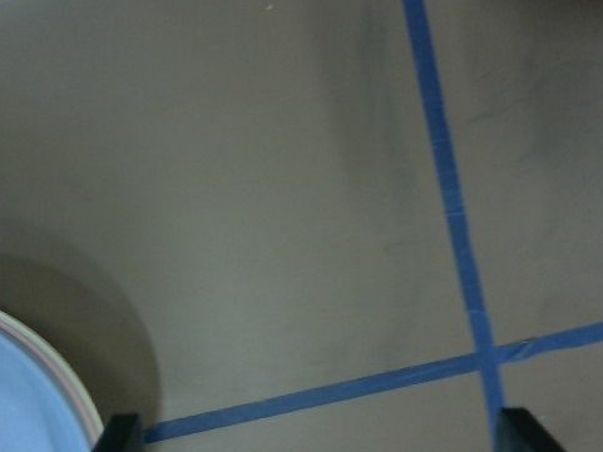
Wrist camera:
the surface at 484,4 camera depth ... 27.6cm
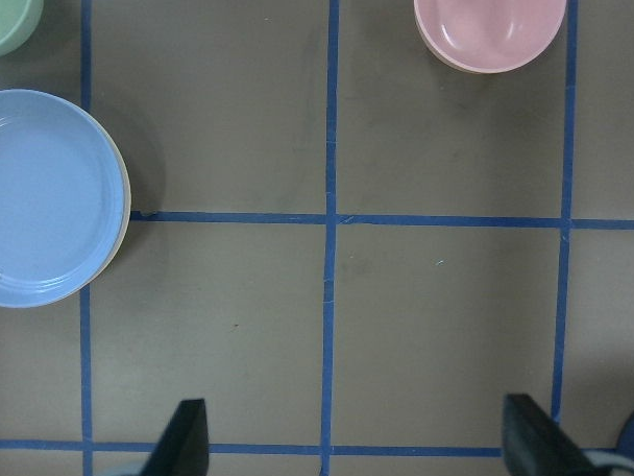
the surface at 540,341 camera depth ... 49.8cm
